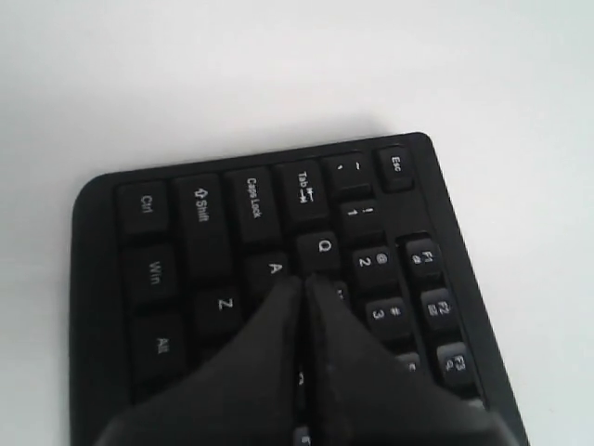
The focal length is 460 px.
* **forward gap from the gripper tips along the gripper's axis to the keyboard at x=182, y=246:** 1.7 inches
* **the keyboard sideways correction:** 1.6 inches left
